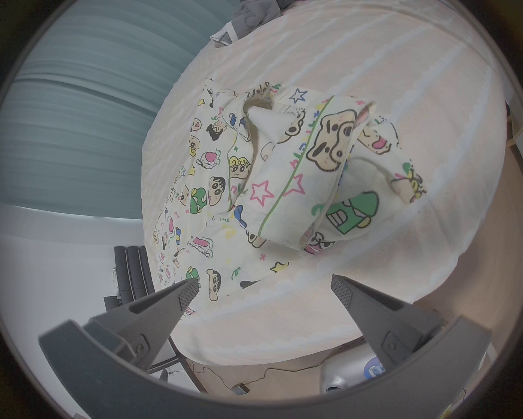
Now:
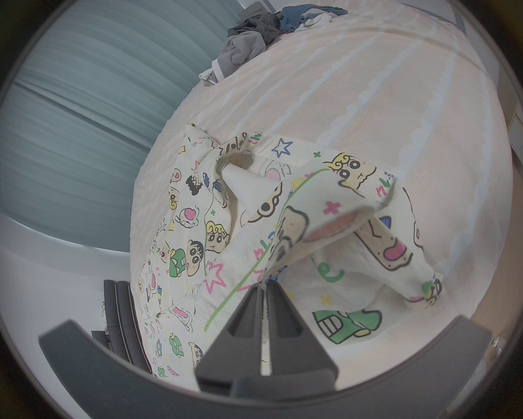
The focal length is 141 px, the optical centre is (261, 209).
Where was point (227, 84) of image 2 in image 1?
[241, 45]
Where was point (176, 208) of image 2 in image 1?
[196, 154]
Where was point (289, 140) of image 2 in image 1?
[305, 90]
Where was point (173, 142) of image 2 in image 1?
[186, 100]
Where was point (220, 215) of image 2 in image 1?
[243, 150]
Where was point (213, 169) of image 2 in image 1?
[241, 108]
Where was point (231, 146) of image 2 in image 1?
[256, 91]
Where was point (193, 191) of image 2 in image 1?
[213, 137]
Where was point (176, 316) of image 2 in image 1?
[196, 247]
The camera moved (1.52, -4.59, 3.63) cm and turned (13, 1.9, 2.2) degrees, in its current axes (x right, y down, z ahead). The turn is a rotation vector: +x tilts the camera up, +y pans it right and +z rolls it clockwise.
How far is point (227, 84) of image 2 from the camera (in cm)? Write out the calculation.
Match in image 1: (241, 45)
Lens distortion: too large to triangulate
Depth ≈ 32.2 cm
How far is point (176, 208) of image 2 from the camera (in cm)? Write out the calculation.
Match in image 1: (196, 154)
Lens distortion: too large to triangulate
Depth ≈ 25.2 cm
